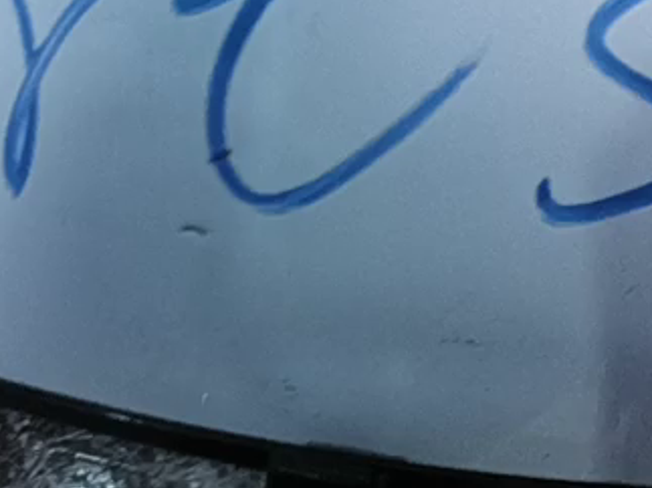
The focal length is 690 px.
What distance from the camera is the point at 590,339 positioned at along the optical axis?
0.260ft

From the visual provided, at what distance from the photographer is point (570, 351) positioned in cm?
8.0

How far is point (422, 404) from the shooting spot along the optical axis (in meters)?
0.086

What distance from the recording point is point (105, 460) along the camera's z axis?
0.392 ft

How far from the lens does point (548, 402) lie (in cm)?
8.4

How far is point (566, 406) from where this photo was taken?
0.083 m
